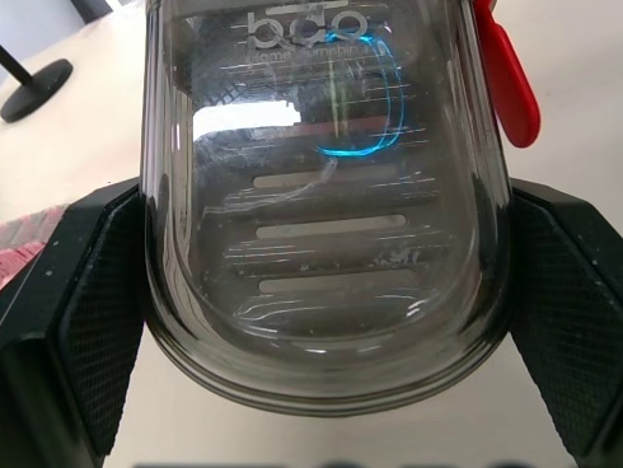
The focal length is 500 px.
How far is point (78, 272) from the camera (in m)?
0.07
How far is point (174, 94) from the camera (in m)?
0.09
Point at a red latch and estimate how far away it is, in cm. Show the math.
Pixel: (511, 93)
Endpoints: (474, 4), (531, 143)
Apparent size = sqrt((531 - 474)^2 + (143 - 4)^2) = 150 px
Actual size: about 3.0 cm
Depth = focal length * actual size / apparent size = 500 * 3.0 / 150 = 10.0 cm
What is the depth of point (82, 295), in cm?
6.3
